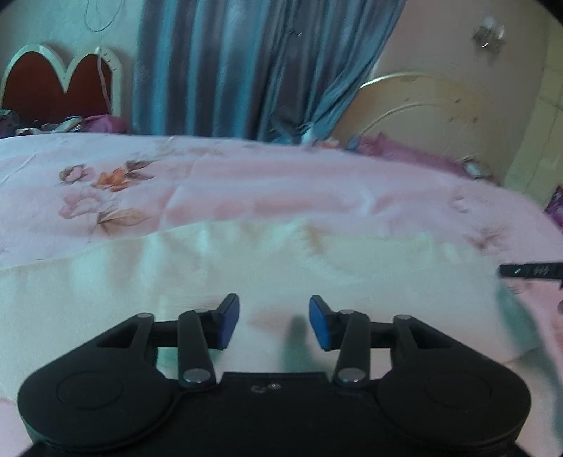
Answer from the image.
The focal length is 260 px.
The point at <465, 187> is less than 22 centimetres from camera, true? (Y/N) N
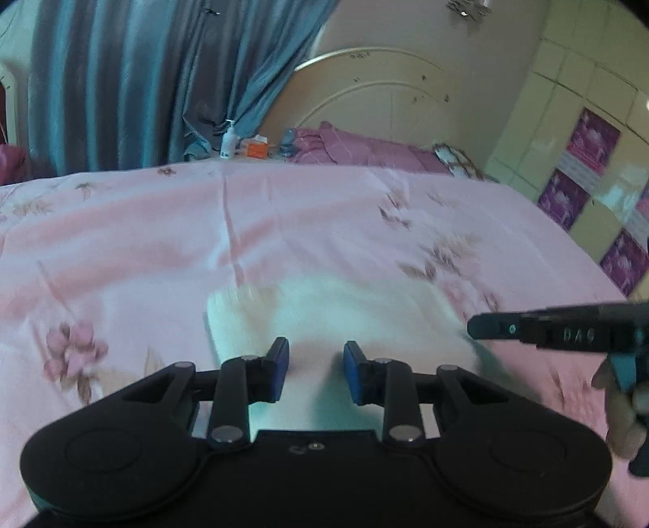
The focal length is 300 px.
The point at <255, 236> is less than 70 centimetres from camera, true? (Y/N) Y
